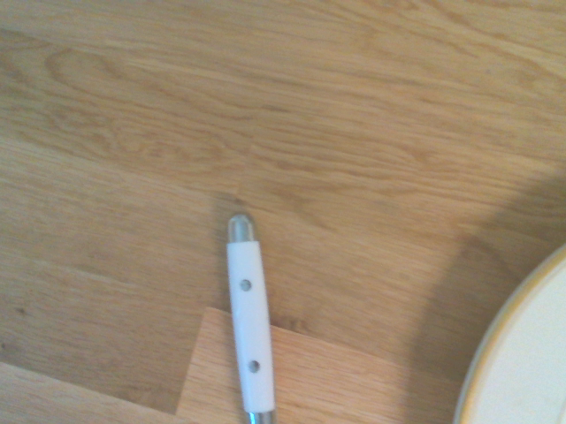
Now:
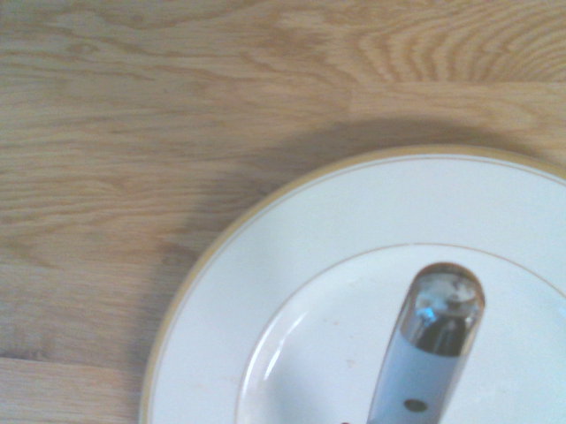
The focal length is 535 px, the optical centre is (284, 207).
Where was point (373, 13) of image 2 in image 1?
out of view
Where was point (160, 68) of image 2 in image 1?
[486, 47]
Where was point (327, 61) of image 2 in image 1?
out of view
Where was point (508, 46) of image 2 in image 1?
out of view
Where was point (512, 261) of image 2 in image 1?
out of view
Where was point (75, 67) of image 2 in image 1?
[392, 23]
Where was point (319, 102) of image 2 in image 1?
out of view
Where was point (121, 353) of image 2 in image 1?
[398, 343]
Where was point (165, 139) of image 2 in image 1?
[481, 120]
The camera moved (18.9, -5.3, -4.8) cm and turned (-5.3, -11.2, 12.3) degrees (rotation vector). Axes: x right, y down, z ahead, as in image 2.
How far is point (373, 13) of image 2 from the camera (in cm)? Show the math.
In image 1: out of view, so can't triangulate
Depth: about 26.2 cm
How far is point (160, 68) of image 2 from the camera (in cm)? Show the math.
In image 1: (486, 47)
Lens distortion: small
Without the rotation = (486, 47) rotated by (5.3, 11.2, -12.3) degrees = (575, -85)
Parallax in x = 575 - 160 = 415 px
Pixels from centre = 575 - 284 = 291 px
Depth = (focal length * move right - pixels from centre * move ahead) / parallax = (535 * 18.9 - 291 * (-4.8)) / 415 = (10111.5 - (-1396.8)) / 415 = 11508.3 / 415 = 27.7 cm
